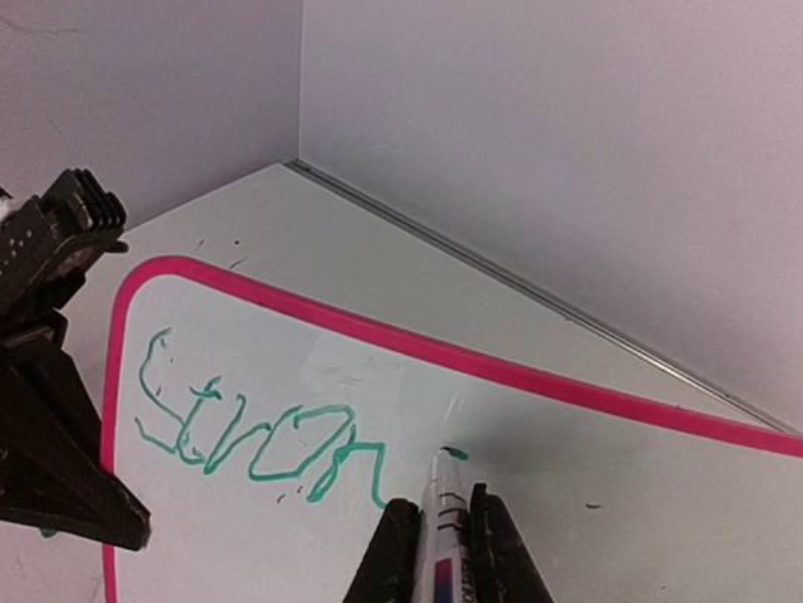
Q1. Distance between end-effector fingertips and the white marker near column 450, row 536?
Options: 20 mm | 41 mm | 10 mm
A1. 20 mm

